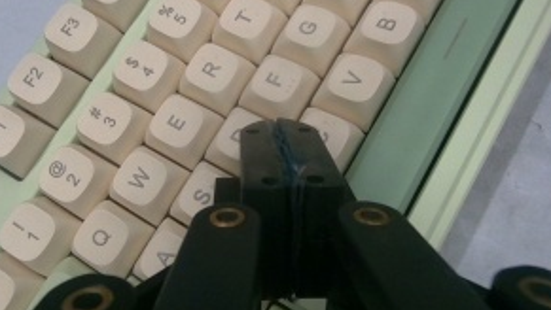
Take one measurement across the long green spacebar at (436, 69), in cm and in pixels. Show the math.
Real span ≈ 1.7 cm
Edges: (413, 56), (471, 88)
Span in pixels = √((471 - 413)² + (88 - 56)²) = 66 px
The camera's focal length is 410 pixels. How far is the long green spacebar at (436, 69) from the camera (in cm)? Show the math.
Distance from the camera = focal length × real span / span in pixels = 410 × 1.7 / 66 = 10.6 cm
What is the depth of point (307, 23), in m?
0.118
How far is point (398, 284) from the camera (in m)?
0.061
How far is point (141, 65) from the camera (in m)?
0.120
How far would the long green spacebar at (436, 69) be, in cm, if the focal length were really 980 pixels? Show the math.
Distance from the camera = focal length × real span / span in pixels = 980 × 1.7 / 66 = 25.2 cm
